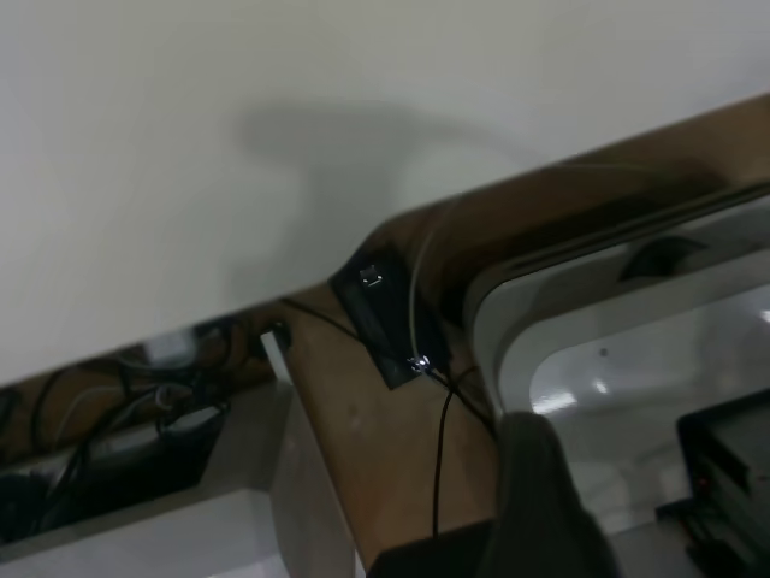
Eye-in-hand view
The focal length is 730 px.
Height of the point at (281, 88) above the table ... 0.000 m
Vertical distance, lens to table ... 0.428 m
